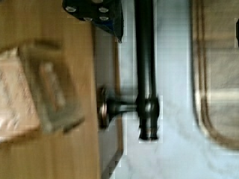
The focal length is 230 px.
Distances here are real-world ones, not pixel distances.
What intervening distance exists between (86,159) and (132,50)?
0.561 feet

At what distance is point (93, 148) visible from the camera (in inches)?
8.93

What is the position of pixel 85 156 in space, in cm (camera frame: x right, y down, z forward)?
(-3.3, 6.5, 22.9)

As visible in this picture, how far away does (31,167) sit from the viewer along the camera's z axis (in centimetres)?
24.3

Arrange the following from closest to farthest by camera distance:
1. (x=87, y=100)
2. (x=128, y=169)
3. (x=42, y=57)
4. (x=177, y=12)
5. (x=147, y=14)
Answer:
(x=42, y=57) → (x=87, y=100) → (x=147, y=14) → (x=177, y=12) → (x=128, y=169)

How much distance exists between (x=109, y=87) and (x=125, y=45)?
0.091m

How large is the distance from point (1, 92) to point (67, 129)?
0.060 m

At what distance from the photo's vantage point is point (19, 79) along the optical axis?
0.631 feet

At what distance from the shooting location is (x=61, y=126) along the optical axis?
0.593ft

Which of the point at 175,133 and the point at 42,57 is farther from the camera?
the point at 175,133

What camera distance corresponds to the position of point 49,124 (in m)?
0.168

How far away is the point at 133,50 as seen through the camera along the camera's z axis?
13.13 inches

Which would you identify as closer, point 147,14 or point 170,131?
point 147,14

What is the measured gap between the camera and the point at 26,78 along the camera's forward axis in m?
0.167

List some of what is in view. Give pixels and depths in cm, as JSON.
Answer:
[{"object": "handle", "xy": [145, 56], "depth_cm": 25.2}]

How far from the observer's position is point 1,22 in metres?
0.228

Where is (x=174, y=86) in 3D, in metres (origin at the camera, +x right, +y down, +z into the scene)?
(0.079, -0.005, 0.329)

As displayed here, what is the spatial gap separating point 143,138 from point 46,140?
105 millimetres
